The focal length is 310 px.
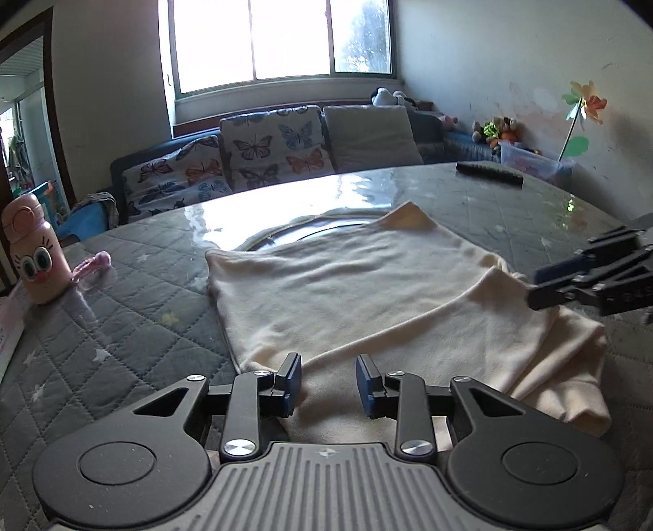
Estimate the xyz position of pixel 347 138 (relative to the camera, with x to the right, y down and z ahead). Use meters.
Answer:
(0.117, -0.926, 1.727)

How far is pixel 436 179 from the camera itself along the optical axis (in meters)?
0.56

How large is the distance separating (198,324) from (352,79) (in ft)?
9.32

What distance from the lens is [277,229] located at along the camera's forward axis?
394mm

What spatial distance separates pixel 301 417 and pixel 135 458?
4.30 inches

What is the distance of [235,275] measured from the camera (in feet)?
0.97

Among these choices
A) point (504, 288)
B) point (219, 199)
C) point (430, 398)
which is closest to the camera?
point (430, 398)

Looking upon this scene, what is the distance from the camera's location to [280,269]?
0.31m

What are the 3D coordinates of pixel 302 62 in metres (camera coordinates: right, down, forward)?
(-0.240, -2.013, 2.164)

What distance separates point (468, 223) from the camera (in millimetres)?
386

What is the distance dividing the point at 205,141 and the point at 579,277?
178.8 centimetres

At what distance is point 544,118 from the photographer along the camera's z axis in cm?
127.7

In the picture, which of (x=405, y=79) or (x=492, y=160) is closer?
(x=492, y=160)

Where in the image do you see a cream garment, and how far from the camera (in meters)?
[367,294], 0.272 meters

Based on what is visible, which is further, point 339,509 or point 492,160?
point 492,160

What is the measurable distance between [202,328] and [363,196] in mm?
342

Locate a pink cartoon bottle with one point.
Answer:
(30, 253)

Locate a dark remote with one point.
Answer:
(489, 173)

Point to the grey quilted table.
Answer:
(122, 335)

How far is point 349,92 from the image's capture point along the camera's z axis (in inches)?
92.43

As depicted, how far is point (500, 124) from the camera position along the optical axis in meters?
1.55
